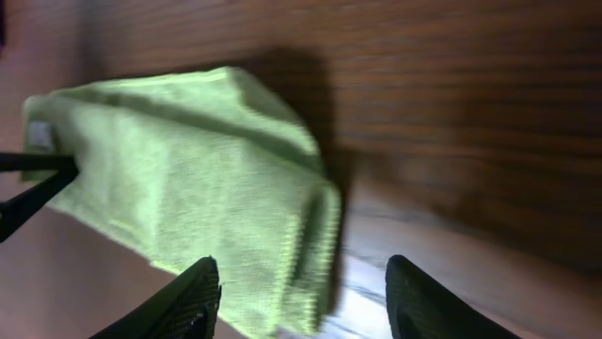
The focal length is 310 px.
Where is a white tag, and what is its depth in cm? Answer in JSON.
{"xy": [40, 127], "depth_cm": 26.5}
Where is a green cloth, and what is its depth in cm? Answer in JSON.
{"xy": [199, 185], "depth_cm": 16.2}
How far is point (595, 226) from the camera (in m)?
0.09
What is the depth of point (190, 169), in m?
0.17
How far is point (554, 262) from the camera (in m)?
0.09
